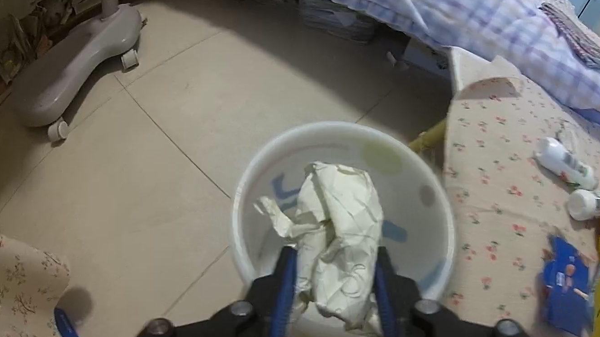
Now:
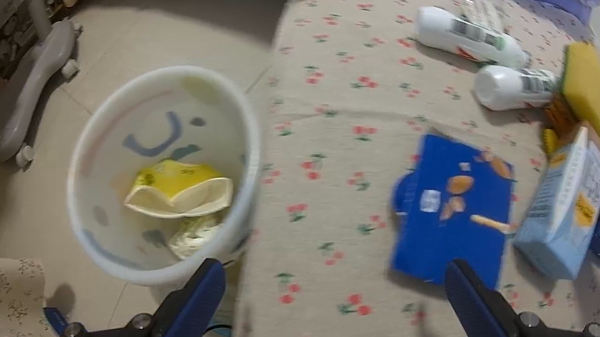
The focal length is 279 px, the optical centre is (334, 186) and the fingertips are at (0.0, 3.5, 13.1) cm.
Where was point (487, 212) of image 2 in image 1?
[579, 287]
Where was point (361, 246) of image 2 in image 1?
[521, 307]
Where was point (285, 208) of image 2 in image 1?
[479, 280]
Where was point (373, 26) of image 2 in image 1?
[510, 141]
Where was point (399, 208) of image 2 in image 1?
[548, 282]
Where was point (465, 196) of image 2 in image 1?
[572, 277]
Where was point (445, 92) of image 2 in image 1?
[553, 205]
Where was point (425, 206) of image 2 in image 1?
[558, 282]
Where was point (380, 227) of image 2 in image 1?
[531, 295]
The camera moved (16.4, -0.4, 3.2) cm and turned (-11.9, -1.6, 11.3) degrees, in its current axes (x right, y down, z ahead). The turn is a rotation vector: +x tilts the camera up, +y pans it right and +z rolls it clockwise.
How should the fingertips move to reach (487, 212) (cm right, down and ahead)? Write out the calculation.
Match in image 1: (579, 287)
Lens distortion: too large to triangulate
Depth ≈ 15.1 cm
Right of the camera ≈ 9.3 cm
Down from the camera ≈ 1.5 cm
From the fingertips = (right, down, depth) - fingertips = (9.3, 1.5, 15.1) - (0.0, 3.5, 13.1) = (9.3, -2.0, 2.0) cm
Between the fingers? no
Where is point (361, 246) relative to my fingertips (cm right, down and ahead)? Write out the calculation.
Match in image 1: (521, 307)
Lens distortion: too large to triangulate
Depth ≈ 16.1 cm
Right of the camera = (x - centre x) × depth / focal length = (361 - 334) × 16.1 / 279 = 1.6 cm
Down from the camera = (y - centre y) × depth / focal length = (246 - 186) × 16.1 / 279 = 3.5 cm
From the fingertips = (right, down, depth) - fingertips = (1.6, 3.5, 16.1) - (0.0, 3.5, 13.1) = (1.6, 0.0, 3.0) cm
Between the fingers? no
